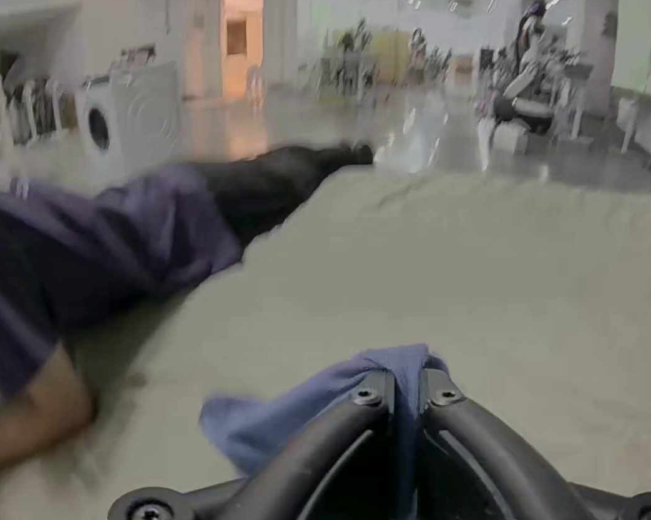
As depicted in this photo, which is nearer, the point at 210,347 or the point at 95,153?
the point at 210,347

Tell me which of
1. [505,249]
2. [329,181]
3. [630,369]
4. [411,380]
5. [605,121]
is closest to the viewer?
[411,380]

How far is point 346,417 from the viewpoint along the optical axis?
0.082 metres

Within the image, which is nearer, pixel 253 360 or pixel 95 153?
pixel 253 360

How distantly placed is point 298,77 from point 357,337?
697.2 centimetres

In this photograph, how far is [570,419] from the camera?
28.5 centimetres

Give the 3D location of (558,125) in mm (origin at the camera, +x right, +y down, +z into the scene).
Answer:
(2757, -1611, 3397)

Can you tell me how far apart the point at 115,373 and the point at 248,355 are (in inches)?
7.23

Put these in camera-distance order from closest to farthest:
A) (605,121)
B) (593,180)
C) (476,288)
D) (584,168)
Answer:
(476,288) → (593,180) → (584,168) → (605,121)

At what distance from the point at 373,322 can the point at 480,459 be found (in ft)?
1.306

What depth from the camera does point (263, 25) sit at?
19.626 feet

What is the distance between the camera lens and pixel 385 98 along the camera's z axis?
523.8 centimetres

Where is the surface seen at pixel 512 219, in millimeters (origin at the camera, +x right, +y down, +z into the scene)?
(381, -80, 657)

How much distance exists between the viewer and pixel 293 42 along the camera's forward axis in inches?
237.41

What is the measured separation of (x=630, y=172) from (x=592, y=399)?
3082 millimetres

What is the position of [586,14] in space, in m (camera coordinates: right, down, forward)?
(3.674, -3.626, 3.341)

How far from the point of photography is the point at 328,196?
830 millimetres

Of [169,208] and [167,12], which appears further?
[167,12]

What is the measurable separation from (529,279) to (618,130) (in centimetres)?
477.7

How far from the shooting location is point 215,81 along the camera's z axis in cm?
665.4

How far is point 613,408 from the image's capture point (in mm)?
276

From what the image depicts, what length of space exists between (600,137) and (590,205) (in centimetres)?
375.0

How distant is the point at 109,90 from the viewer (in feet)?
6.026
